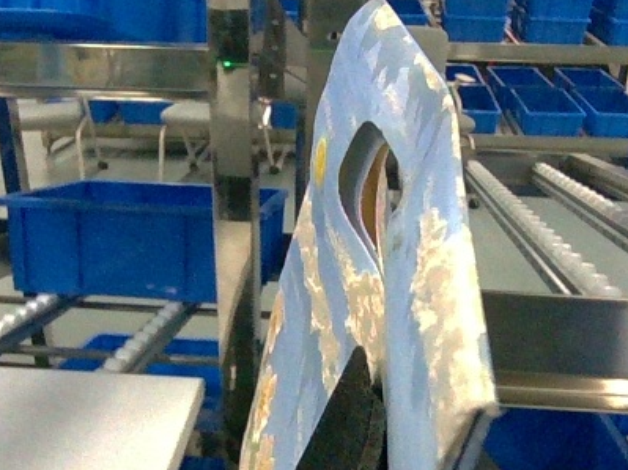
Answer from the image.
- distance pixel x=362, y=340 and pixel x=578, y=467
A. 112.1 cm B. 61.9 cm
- A
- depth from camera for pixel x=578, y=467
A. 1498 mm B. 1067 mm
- B
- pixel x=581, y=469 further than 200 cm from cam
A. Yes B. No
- B
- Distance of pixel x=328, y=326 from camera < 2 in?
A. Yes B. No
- B
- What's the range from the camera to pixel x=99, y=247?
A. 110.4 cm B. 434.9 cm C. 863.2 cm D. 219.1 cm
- A
